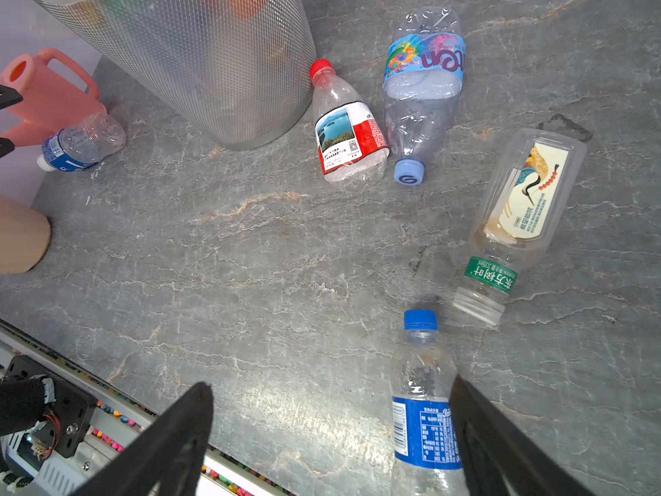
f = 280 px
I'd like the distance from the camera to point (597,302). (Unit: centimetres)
Its depth is about 25.3 cm.

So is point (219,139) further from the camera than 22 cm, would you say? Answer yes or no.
yes

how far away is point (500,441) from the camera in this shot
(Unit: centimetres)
It's about 6.9 cm away.

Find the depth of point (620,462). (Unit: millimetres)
226 mm, roughly.

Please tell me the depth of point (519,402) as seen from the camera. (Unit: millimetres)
About 253 mm from the camera.

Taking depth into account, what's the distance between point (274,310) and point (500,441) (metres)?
That's roughly 0.295 m.

